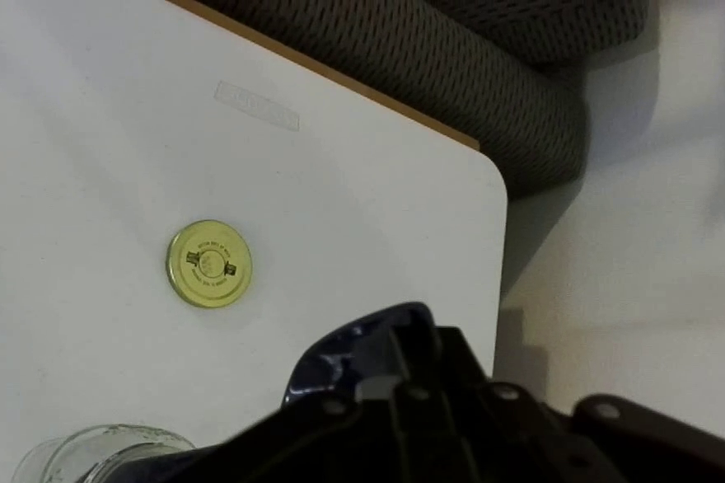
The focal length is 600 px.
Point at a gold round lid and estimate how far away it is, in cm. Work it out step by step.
Pixel: (208, 262)
Edge pixels: (209, 220), (209, 307)
Apparent span = 307 - 220 = 87 px
Real span ≈ 6.6 cm
Depth = focal length · real span / apparent span = 600 · 6.6 / 87 = 45.5 cm
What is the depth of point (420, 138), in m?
0.595
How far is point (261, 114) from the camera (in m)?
0.497
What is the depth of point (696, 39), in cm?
77.9
